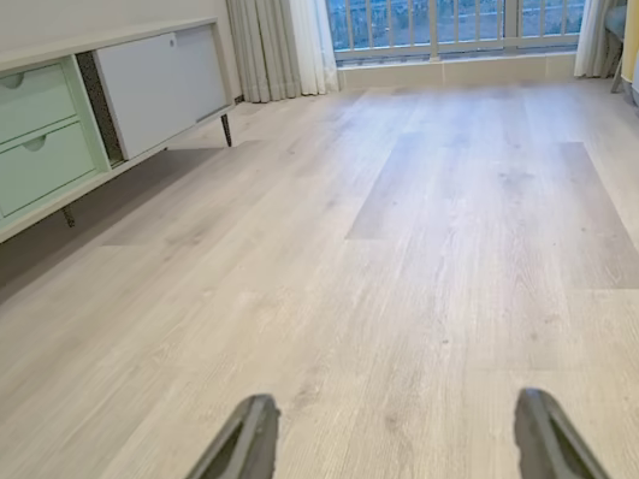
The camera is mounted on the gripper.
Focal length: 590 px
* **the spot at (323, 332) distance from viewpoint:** 124 cm
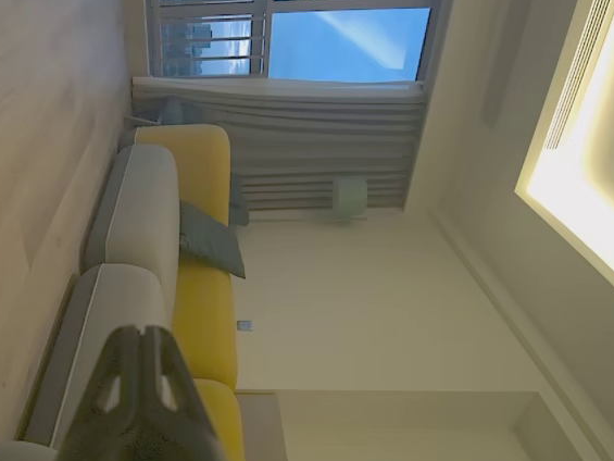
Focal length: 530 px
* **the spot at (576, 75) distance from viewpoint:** 374 cm
